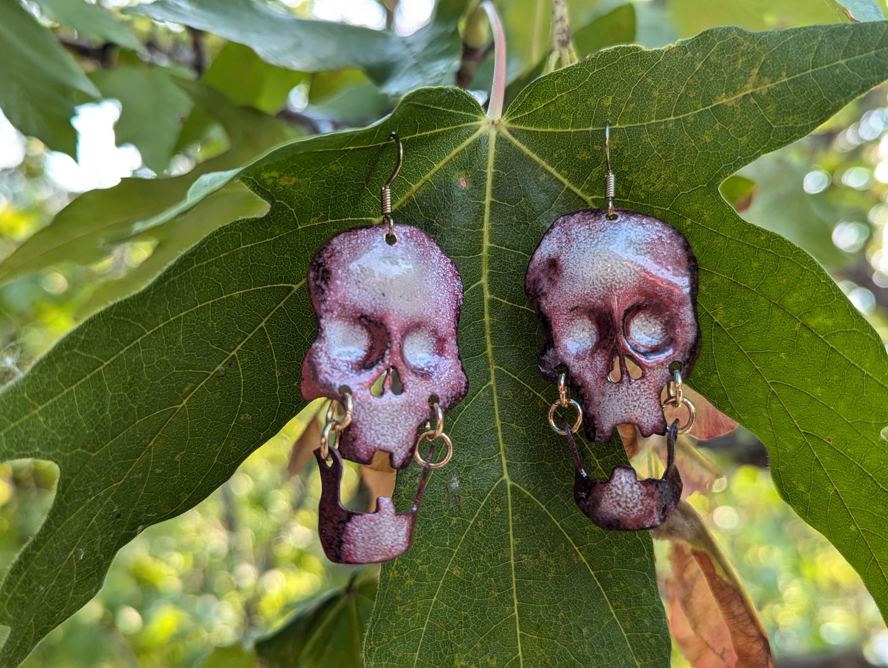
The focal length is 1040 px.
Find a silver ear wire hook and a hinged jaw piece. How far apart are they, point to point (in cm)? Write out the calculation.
Silver ear wire hook: pixel (389, 186), depth ≈ 19.9 cm
Hinged jaw piece: pixel (361, 526), depth ≈ 17.1 cm
Difference across the image ≈ 6.0 cm
Depth difference = 19.9 - 17.1 = 2.8 cm
Straight-line distance = sqrt(difference across the image^2 + depth difference^2) = sqrt(6.0^2 + 2.8^2) = 6.6 cm
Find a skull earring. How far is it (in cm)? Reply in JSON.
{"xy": [379, 366], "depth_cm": 17.7}
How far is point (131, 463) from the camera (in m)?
0.198
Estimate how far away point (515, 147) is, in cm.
20.7
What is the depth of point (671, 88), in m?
0.195
